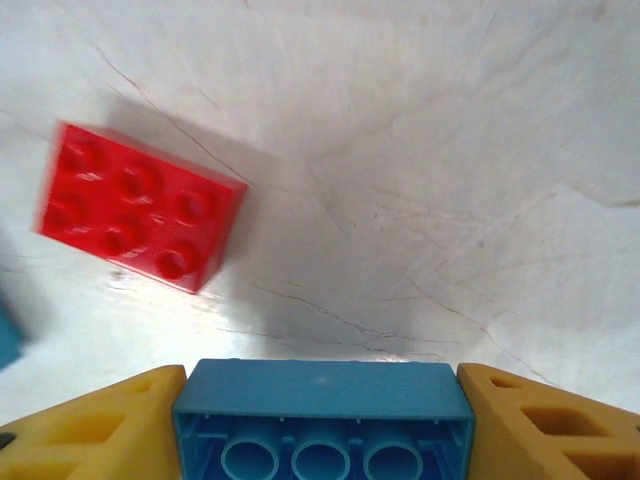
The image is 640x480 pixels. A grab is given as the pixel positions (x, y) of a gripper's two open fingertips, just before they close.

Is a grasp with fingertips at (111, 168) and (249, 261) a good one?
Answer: No

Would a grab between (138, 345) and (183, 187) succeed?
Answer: No

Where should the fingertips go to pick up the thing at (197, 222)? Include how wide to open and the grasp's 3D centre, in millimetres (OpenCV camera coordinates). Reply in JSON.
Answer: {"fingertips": [[131, 284], [184, 116]], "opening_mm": 55, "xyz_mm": [-48, -11, 117]}

